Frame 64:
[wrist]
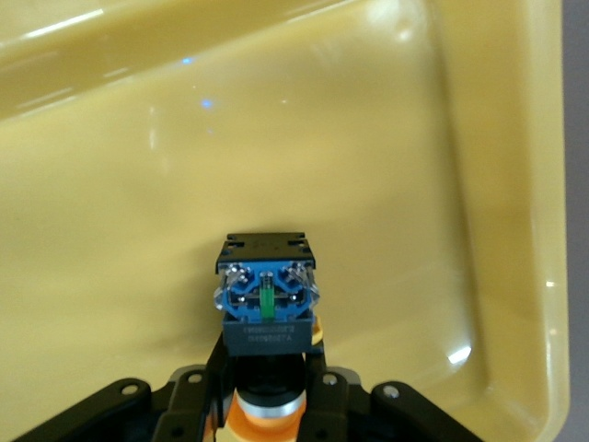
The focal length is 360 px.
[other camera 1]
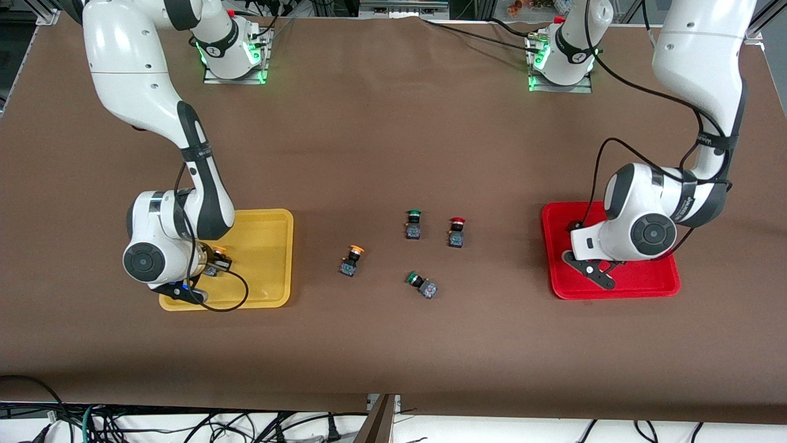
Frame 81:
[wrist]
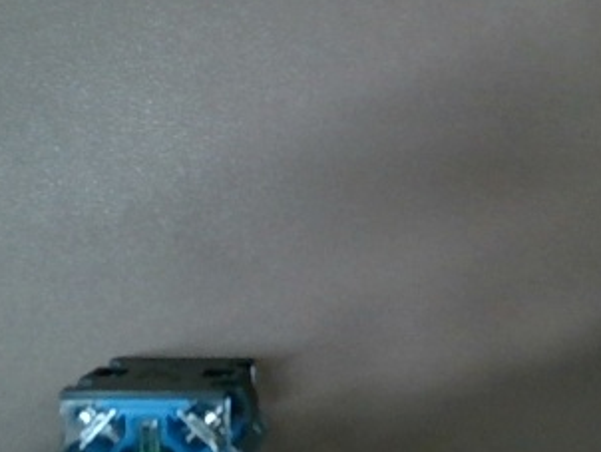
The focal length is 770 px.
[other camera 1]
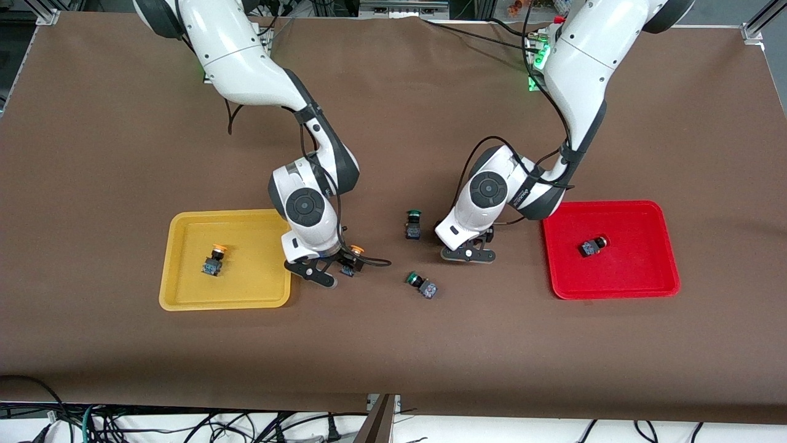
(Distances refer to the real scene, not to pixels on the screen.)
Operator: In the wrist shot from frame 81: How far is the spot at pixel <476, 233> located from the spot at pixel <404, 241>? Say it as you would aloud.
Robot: Sixteen millimetres
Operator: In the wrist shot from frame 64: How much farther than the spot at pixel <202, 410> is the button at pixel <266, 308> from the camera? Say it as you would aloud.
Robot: Thirty-one millimetres
